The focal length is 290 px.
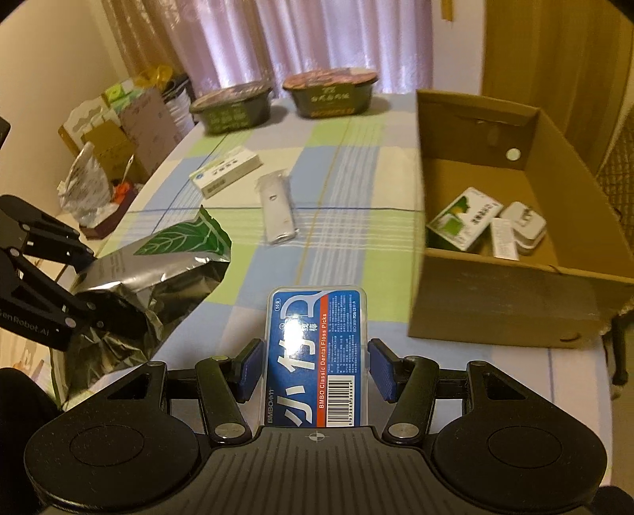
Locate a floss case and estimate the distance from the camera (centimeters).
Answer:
(317, 357), 13.2 centimeters

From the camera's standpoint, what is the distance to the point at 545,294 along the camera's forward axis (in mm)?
181

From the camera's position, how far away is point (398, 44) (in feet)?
3.692

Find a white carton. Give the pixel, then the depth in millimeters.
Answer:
[226,175], 491 millimeters

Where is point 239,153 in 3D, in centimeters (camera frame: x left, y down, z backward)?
(14.5, -23.1, -52.1)

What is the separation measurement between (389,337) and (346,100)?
0.514 m

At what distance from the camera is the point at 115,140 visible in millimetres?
968

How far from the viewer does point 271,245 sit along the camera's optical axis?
401mm

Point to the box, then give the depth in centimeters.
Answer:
[515, 293], 19.1 centimeters

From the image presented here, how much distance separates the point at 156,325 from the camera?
17.5 cm

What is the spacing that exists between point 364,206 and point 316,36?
1.380 meters

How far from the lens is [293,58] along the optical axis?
129.1 centimetres

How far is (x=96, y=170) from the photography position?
0.956m

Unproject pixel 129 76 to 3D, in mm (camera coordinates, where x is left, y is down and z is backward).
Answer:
(1247, -1329, -1352)

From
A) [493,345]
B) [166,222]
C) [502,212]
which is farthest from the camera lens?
[166,222]

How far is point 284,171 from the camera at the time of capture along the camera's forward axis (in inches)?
19.72

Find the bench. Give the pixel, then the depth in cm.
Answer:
(349,222), 40.4 cm

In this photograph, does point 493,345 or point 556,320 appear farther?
point 493,345

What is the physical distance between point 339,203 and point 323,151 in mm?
156

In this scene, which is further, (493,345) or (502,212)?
(502,212)

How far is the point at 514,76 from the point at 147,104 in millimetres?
1470
